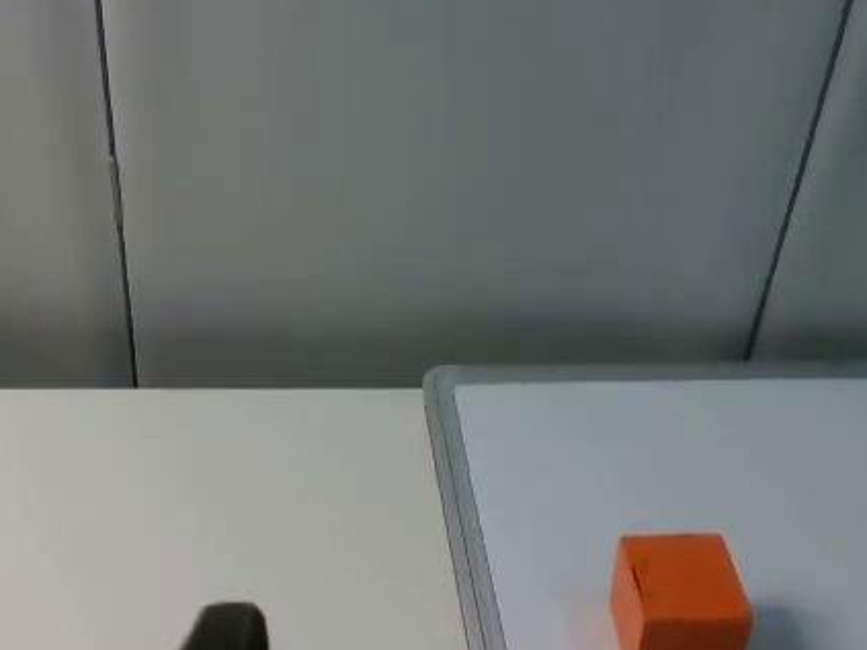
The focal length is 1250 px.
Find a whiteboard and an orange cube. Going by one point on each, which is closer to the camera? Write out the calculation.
Whiteboard: pixel (837, 482), depth ≈ 71.5 cm
Orange cube: pixel (681, 610), depth ≈ 57.1 cm
Compare the depths: 57.1 < 71.5
Closer to the camera: orange cube
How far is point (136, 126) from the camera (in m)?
0.735
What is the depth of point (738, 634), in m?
0.576
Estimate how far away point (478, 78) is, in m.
0.710
